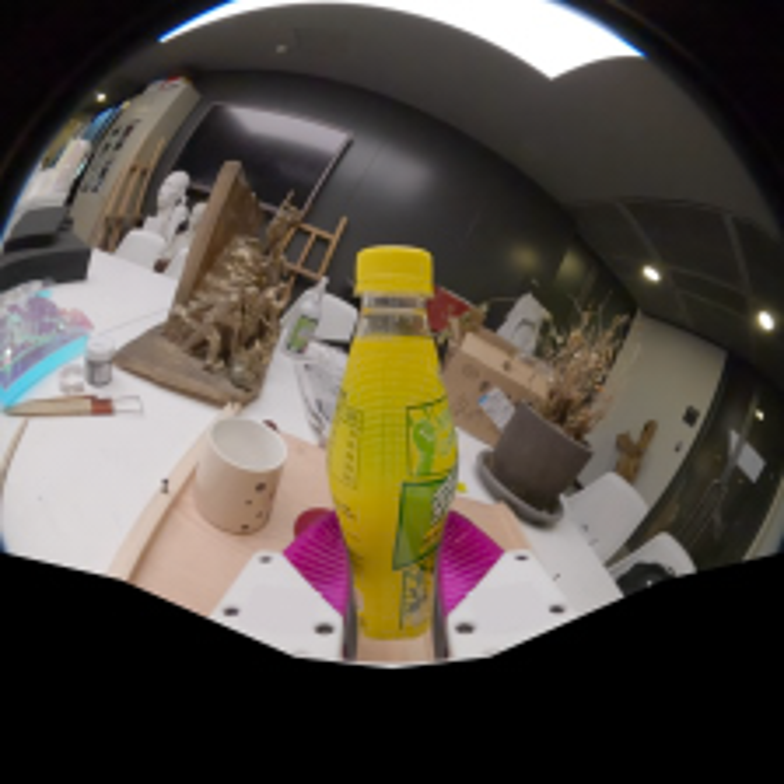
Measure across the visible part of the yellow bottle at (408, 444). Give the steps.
Real size ≈ 4.4 cm
Endpoints: (330, 444), (453, 444)
Size in pixels = 453 − 330 = 123 px
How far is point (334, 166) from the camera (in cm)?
194.3
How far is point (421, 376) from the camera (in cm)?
10.1
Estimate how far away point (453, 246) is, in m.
2.36
